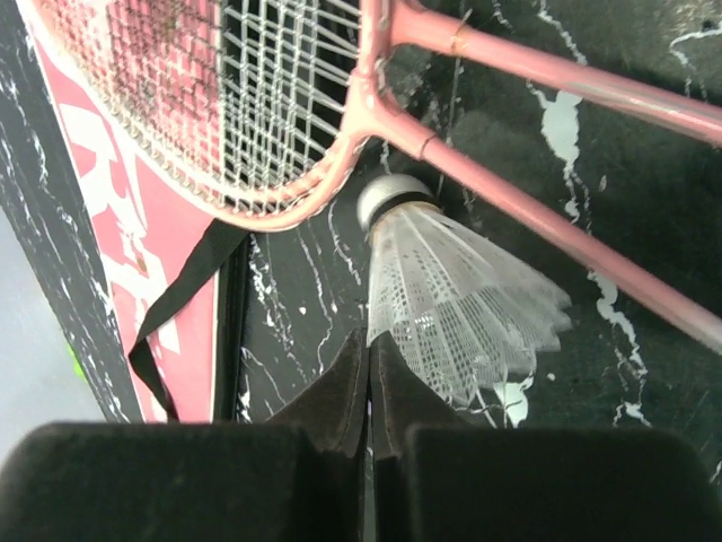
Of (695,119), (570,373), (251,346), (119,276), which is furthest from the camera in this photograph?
(119,276)

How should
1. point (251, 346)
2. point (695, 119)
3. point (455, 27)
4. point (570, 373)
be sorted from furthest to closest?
point (251, 346) → point (570, 373) → point (455, 27) → point (695, 119)

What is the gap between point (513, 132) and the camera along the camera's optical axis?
15.0 centimetres

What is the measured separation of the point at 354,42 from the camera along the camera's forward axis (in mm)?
163

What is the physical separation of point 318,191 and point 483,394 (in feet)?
0.35

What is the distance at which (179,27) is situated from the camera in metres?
0.21

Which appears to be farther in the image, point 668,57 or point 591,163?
point 591,163

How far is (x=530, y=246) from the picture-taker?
161 millimetres

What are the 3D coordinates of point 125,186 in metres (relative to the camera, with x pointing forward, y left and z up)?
(0.322, 0.153, 0.055)

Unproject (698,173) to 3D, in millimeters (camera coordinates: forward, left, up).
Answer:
(121, -87, 25)

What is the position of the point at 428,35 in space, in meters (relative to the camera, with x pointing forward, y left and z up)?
(0.133, -0.018, 0.064)

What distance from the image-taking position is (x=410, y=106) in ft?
0.57

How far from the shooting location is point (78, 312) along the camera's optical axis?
58.6 centimetres

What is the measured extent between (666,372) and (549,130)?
0.08 m

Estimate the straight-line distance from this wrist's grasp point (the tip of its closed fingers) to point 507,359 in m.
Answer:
0.04

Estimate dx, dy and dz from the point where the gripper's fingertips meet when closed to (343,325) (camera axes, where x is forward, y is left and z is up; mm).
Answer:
(98, 12, -6)

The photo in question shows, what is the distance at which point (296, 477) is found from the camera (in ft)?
0.12

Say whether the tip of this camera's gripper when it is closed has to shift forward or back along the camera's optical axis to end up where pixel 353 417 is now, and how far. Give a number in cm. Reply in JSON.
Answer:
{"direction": "back", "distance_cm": 6.7}

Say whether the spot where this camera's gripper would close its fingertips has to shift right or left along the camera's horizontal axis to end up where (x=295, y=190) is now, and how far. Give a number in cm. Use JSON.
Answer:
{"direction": "left", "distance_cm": 2.9}

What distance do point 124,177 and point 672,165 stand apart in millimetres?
306

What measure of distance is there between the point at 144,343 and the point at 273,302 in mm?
189

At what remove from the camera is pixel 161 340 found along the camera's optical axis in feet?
1.27

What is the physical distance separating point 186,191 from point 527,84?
172 millimetres

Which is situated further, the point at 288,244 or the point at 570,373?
the point at 288,244

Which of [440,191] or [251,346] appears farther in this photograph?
[251,346]

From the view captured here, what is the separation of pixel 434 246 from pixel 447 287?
0.048 ft

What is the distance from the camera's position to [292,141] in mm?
195
